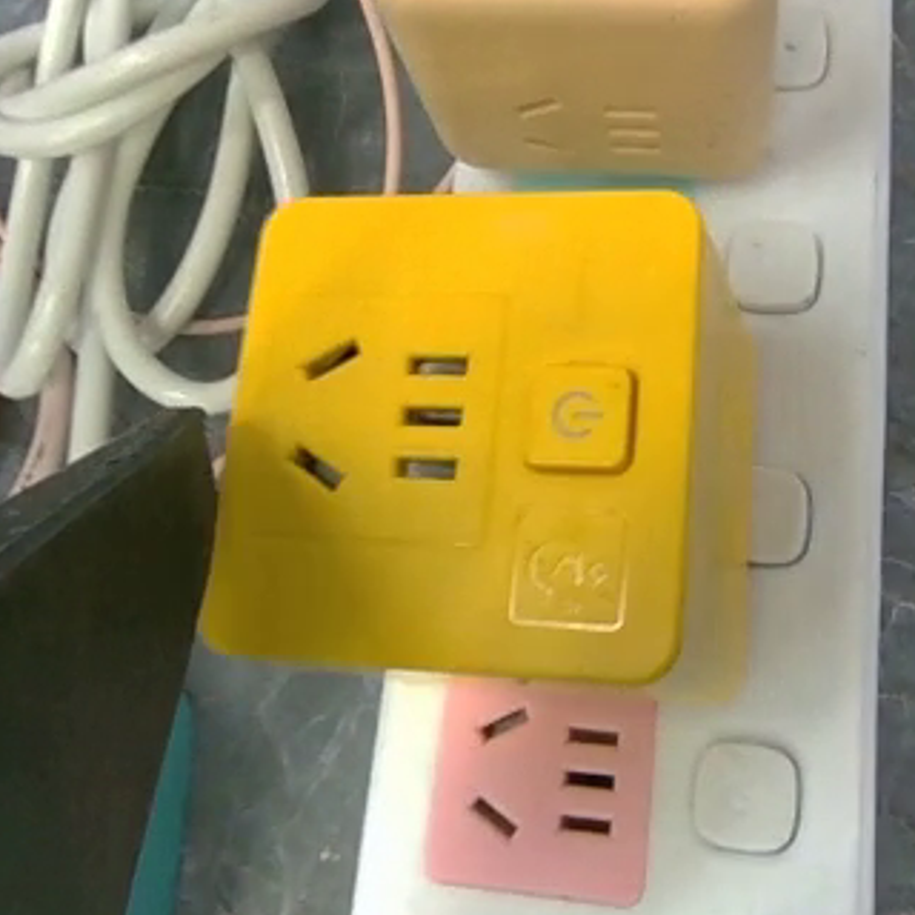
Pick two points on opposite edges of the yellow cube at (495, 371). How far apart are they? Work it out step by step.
Actual size ≈ 5.7 cm
Edges: (469, 674), (511, 195)
Size in pixels = sqrt((511 - 469)^2 + (674 - 195)^2) = 481 px
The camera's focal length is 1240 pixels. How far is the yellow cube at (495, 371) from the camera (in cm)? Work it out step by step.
Depth = focal length * actual size / size in pixels = 1240 * 5.7 / 481 = 14.7 cm
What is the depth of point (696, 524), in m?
0.143
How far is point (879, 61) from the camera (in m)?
0.217
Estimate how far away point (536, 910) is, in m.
0.183
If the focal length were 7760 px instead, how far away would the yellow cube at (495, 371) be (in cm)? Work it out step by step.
Depth = focal length * actual size / size in pixels = 7760 * 5.7 / 481 = 92.0 cm
